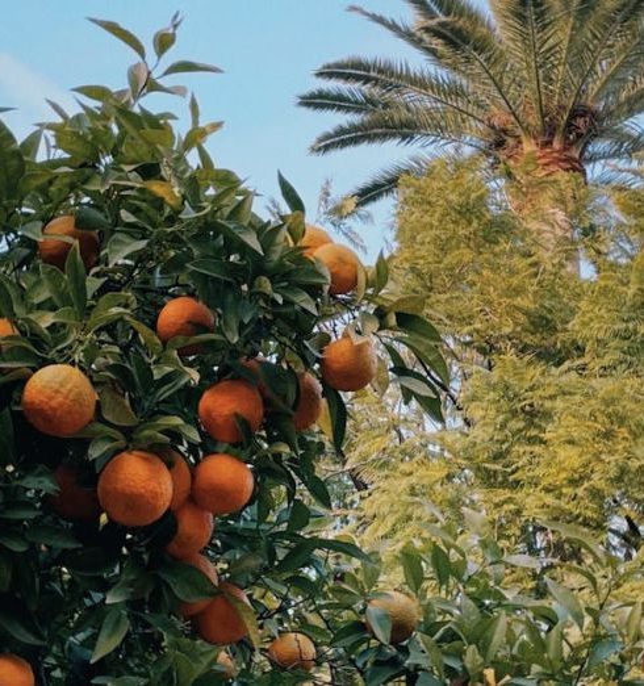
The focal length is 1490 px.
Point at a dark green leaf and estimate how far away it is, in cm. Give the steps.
Location: (76, 279)
Opposite edges: (74, 243), (80, 318)
Apparent size = sqrt((80 - 74)**2 + (318 - 243)**2) = 75 px
Actual size ~ 7.9 cm
Depth = focal length * actual size / apparent size = 1490 * 7.9 / 75 = 156.9 cm
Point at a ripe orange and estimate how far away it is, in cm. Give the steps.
Location: (59, 400)
Opposite edges: (25, 388), (93, 411)
Apparent size = sqrt((93 - 25)**2 + (411 - 388)**2) = 72 px
Actual size ~ 7.5 cm
Depth = focal length * actual size / apparent size = 1490 * 7.5 / 72 = 155.2 cm
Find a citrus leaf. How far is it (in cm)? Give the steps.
Location: (121, 34)
Opposite edges: (87, 17), (145, 51)
Apparent size = sqrt((145 - 87)**2 + (51 - 17)**2) = 67 px
Actual size ~ 7.6 cm
Depth = focal length * actual size / apparent size = 1490 * 7.6 / 67 = 169.0 cm
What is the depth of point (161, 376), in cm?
157.8
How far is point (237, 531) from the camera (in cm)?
170.3
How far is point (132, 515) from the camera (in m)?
1.556
